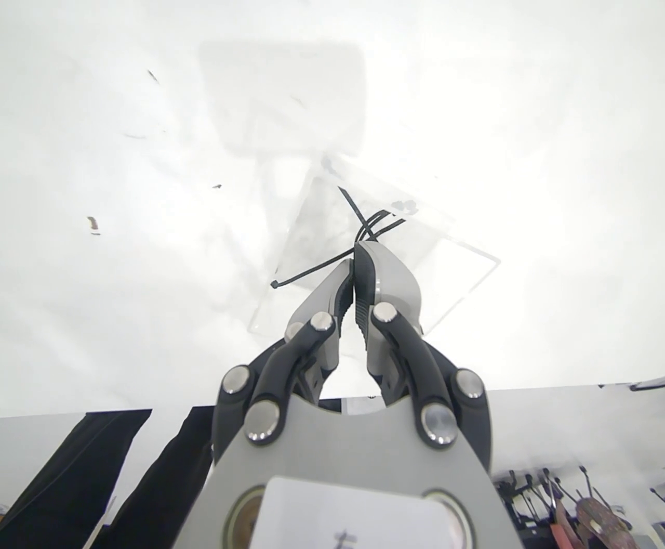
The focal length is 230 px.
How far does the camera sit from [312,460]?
0.168 ft

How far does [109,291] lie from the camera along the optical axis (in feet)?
0.512

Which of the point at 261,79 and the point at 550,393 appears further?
the point at 550,393

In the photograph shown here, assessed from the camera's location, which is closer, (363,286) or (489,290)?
(363,286)

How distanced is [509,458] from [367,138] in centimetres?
332.0

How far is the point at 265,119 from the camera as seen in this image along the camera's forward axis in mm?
107

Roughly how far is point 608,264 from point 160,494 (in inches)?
40.46

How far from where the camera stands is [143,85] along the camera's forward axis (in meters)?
0.098

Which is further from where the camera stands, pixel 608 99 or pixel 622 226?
pixel 622 226

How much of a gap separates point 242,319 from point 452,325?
0.170 m

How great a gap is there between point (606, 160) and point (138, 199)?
0.828 feet

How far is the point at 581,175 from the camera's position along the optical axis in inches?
5.09

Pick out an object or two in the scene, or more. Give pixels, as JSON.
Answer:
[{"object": "zip tie", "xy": [307, 272]}]

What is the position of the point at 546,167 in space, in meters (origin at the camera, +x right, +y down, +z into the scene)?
(0.106, -0.048, 0.126)

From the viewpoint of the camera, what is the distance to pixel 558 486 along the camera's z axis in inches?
105.27

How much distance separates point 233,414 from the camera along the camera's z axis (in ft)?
0.207

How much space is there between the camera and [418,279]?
165mm

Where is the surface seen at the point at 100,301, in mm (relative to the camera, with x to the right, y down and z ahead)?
(-175, 31, 160)
